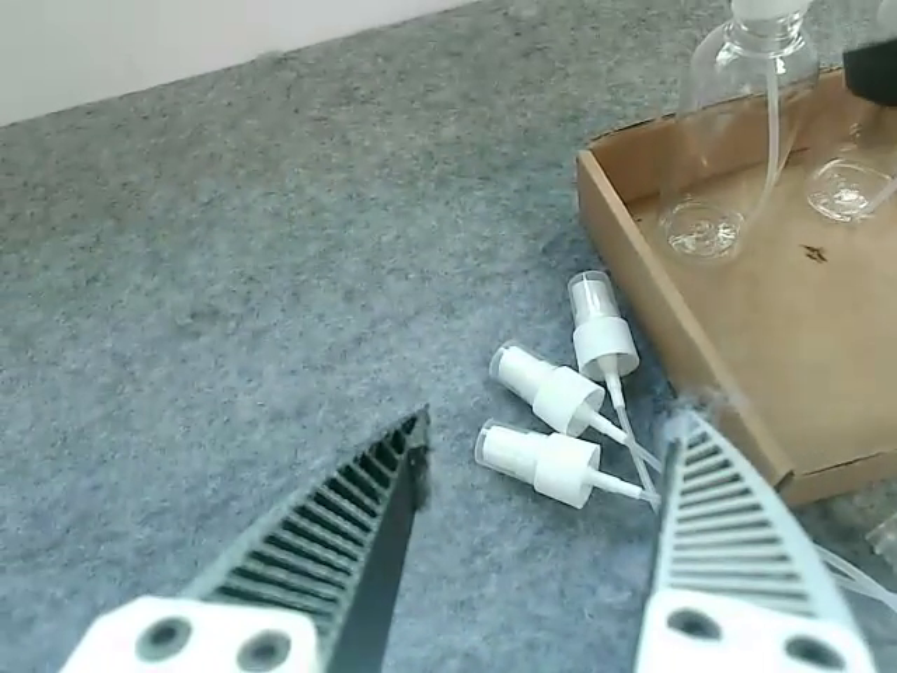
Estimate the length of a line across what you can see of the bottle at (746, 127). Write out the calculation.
Actual size ~ 4.3 cm
Edges: (680, 102), (791, 144)
Size in pixels = sqrt((791 - 680)**2 + (144 - 102)**2) = 119 px
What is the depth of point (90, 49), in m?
0.38
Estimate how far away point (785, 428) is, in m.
0.23
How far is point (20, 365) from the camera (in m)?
0.30
